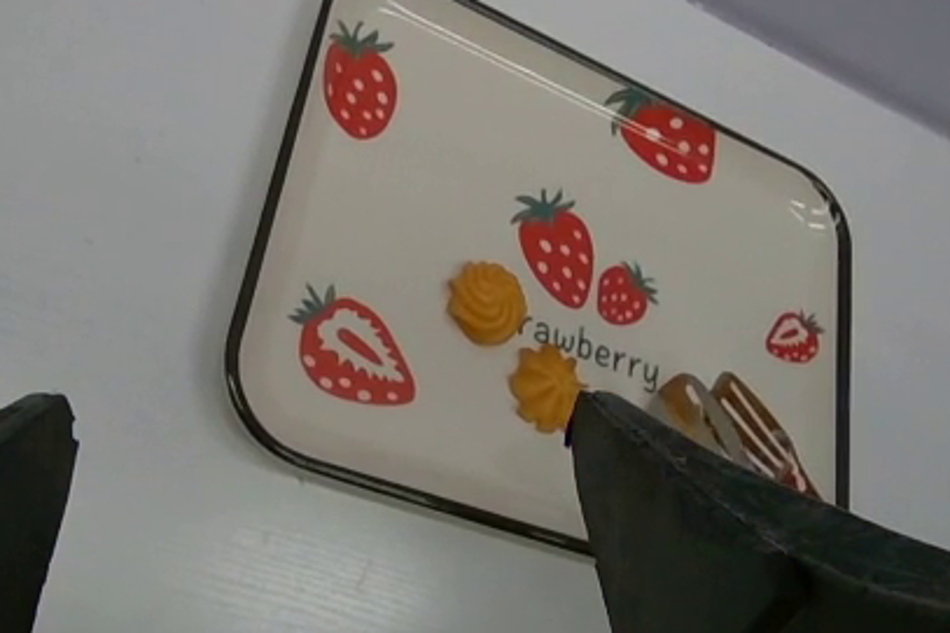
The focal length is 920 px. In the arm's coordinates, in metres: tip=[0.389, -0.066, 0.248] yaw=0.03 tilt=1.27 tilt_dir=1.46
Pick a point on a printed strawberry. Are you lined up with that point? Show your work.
Printed strawberry: at (353, 360)
Going straight down, the gripper lands at: (101, 546)
Gap right in the picture: about 0.102 m
Gap up in the picture: about 0.084 m
Picture right, in the arm's axes = (cos(yaw), sin(yaw)) = (cos(0.03), sin(0.03)) = (1.000, 0.030)
Picture up, in the arm's axes = (-sin(yaw), cos(yaw)) = (-0.030, 1.000)
Move = gap right * picture right + gap up * picture up = 0.102 * (1.000, 0.030) + 0.084 * (-0.030, 1.000) = (0.099, 0.087) m
Target = tip + move = (0.389, -0.066) + (0.099, 0.087) = (0.488, 0.021) m
Length of the move = sqrt(0.099^2 + 0.087^2) = 0.132 m
Lined up (within 0.02 m)? 0.132 >= 0.02, so no
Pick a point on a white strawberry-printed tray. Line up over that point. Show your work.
White strawberry-printed tray: at (664, 262)
Going straight down, the gripper lands at: (101, 546)
Gap right in the picture: about 0.286 m
Gap up in the picture: about 0.160 m
Picture right, in the arm's axes = (cos(yaw), sin(yaw)) = (cos(0.03), sin(0.03)) = (1.000, 0.030)
Picture up, in the arm's axes = (-sin(yaw), cos(yaw)) = (-0.030, 1.000)
Move = gap right * picture right + gap up * picture up = 0.286 * (1.000, 0.030) + 0.160 * (-0.030, 1.000) = (0.281, 0.169) m
Target = tip + move = (0.389, -0.066) + (0.281, 0.169) = (0.670, 0.103) m
Length of the move = sqrt(0.281^2 + 0.169^2) = 0.328 m
Lined up already (within 0.02 m)? 0.328 >= 0.02, so no
